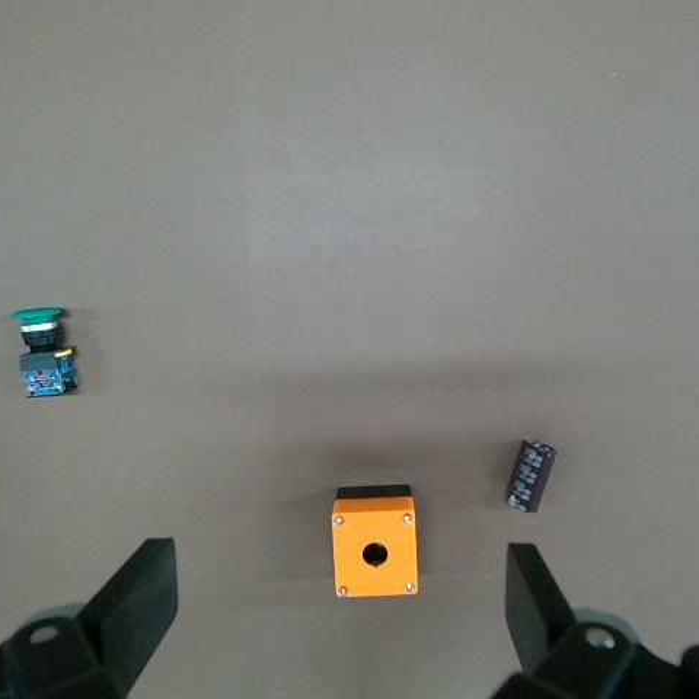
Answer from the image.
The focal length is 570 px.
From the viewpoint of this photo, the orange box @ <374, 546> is 49.9 centimeters away.
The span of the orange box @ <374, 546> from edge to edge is 7.2 centimeters.
